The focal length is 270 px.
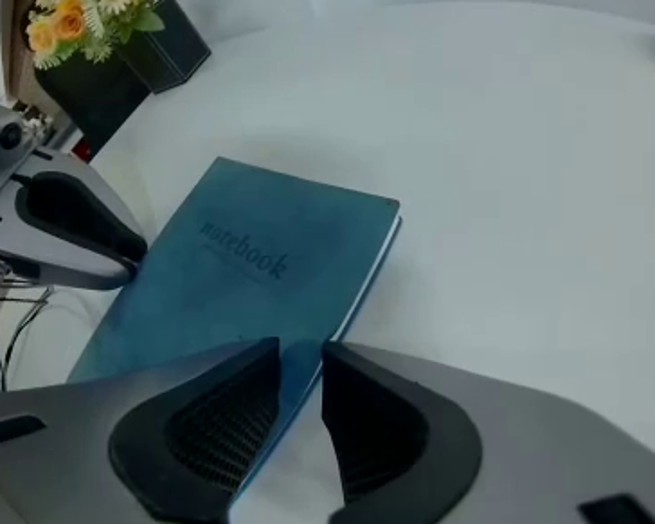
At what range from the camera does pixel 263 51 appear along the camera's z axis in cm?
26.7

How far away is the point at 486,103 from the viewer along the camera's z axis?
0.463ft

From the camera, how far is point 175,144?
0.781ft

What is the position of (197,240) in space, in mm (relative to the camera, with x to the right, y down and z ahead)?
(-77, -11, 149)

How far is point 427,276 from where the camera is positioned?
11.9 cm

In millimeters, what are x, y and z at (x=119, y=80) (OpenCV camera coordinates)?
(-588, -491, 519)

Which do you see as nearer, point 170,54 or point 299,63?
point 299,63

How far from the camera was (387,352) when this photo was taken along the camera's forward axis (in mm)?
104

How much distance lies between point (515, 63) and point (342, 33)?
7.15 inches

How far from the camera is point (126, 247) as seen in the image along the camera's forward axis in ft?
0.540

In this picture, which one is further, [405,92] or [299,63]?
[299,63]

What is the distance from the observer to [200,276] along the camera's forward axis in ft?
0.467

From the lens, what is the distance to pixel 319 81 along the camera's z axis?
20.1cm

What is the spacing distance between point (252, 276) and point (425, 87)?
17.1 cm

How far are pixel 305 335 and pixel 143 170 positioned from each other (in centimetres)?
25.8

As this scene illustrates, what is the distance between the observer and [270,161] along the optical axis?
17.9 centimetres

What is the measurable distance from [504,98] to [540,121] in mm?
29

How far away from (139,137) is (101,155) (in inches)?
4.21

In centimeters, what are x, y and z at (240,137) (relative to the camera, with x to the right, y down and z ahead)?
(-7.3, -10.3, 20.3)

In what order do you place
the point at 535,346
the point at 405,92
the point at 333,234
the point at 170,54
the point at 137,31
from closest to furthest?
the point at 535,346
the point at 333,234
the point at 405,92
the point at 137,31
the point at 170,54

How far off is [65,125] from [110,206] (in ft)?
3.755

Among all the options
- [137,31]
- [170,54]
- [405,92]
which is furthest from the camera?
[170,54]
